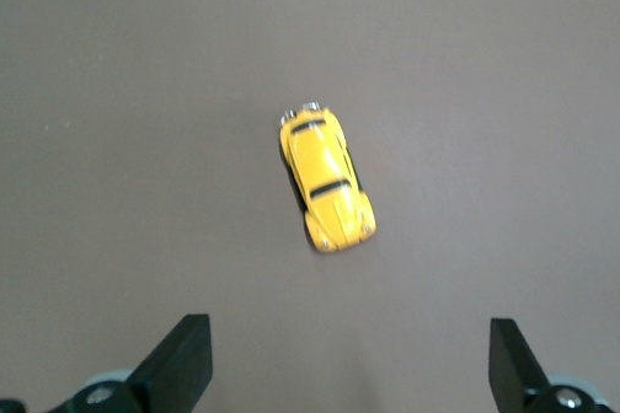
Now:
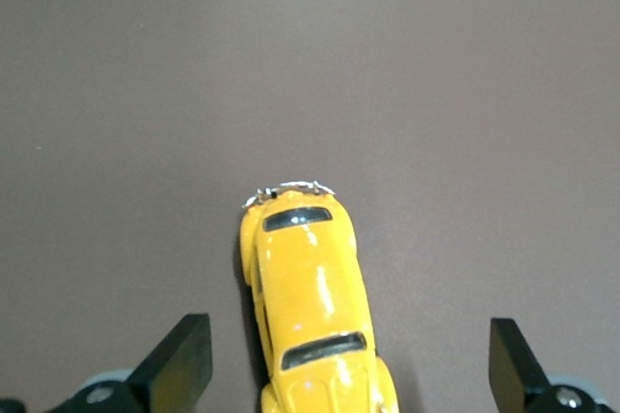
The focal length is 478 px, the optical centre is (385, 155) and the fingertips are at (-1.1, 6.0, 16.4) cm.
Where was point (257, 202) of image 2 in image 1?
[286, 120]
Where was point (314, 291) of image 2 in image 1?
[322, 161]
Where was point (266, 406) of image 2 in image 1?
[307, 219]
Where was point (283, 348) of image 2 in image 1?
[310, 190]
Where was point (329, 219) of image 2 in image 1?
[327, 124]
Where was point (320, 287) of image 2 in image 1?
[325, 159]
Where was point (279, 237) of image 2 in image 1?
[300, 137]
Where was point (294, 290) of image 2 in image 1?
[312, 162]
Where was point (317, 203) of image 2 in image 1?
[320, 116]
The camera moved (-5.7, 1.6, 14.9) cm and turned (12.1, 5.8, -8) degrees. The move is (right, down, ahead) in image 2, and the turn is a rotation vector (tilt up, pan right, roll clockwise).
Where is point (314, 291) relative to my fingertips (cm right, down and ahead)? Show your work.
In image 1: (322, 161)
Lens distortion: small
Without the rotation = (322, 161) rotated by (-12.1, -5.8, 8) degrees = (262, 252)
Shift in x = 262 - 314 = -52 px
Pixels from centre = 262 - 385 = -123 px
Depth = (focal length * move right - pixels from centre * move ahead) / shift = (478 * (-5.7) - (-123) * 14.9) / (-52) = (-2724.6 - (-1832.7)) / (-52) = -891.9 / (-52) = 17.2 cm
Right of the camera = (x - centre x) * depth / focal length = (314 - 385) * 17.2 / 478 = -2.6 cm
Down from the camera = (y - centre y) * depth / focal length = (291 - 155) * 17.2 / 478 = 4.9 cm
Offset = (right, down, depth) - fingertips = (-2.6, 4.9, 17.2) - (-1.1, 6.0, 16.4) = (-1.5, -1.1, 0.8) cm
Between the fingers? maybe
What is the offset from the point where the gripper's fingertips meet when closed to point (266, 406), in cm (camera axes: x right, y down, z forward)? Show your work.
In image 1: (307, 219)
Lens distortion: small
Without the rotation = (307, 219) rotated by (-12.1, -5.8, 8) degrees = (235, 313)
Shift in y = 313 - 406 = -93 px
Pixels from centre = 313 - 155 = 158 px
Depth = (focal length * move down - pixels from centre * move ahead) / shift = (478 * 1.6 - 158 * 14.9) / (-93) = (764.8 - 2354.2) / (-93) = -1589.4 / (-93) = 17.1 cm
Right of the camera = (x - centre x) * depth / focal length = (266 - 385) * 17.1 / 478 = -4.3 cm
Down from the camera = (y - centre y) * depth / focal length = (406 - 155) * 17.1 / 478 = 9.0 cm
Offset = (right, down, depth) - fingertips = (-4.3, 9.0, 17.1) - (-1.1, 6.0, 16.4) = (-3.2, 3.0, 0.7) cm
Between the fingers? no
